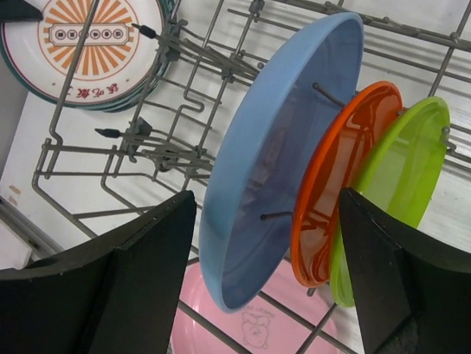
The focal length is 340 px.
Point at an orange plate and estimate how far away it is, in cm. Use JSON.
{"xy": [342, 175], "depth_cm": 20.4}
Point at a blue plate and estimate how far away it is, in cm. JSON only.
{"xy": [277, 140], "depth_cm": 22.5}
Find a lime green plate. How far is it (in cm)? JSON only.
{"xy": [403, 167], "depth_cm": 23.9}
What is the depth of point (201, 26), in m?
0.42
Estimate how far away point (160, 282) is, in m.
0.10
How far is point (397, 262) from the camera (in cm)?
7.6
